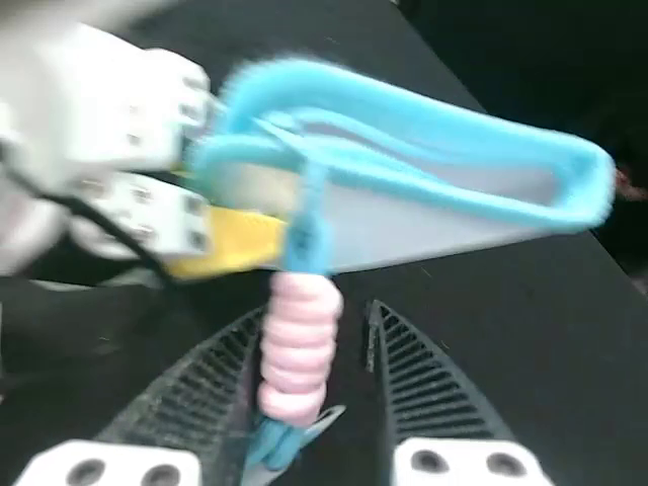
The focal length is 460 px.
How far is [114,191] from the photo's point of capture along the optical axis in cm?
12.2

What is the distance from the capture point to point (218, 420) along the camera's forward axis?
0.09 metres

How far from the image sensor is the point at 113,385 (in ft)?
0.81

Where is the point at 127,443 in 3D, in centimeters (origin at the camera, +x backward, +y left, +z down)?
(-8.1, 3.4, 3.6)

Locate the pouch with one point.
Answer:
(456, 132)

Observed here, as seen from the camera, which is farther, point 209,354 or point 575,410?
point 575,410

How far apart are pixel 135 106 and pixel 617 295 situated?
17.27 inches

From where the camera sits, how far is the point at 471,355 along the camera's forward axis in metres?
0.33

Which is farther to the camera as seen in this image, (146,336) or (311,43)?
(311,43)

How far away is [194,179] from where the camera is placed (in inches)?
6.22

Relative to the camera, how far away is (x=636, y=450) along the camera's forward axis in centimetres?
34.1

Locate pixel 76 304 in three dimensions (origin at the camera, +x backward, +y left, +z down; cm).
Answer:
(-26.2, 13.7, 3.7)

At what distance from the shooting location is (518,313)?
367mm

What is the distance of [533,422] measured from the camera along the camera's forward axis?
12.73 inches

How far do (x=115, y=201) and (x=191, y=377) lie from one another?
5.2 centimetres

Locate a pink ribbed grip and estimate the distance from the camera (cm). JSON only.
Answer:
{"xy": [298, 349], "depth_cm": 11.3}

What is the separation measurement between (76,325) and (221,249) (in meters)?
0.15

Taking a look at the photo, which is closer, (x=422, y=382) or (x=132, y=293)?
(x=422, y=382)

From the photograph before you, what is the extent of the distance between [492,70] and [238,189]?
65.3 cm
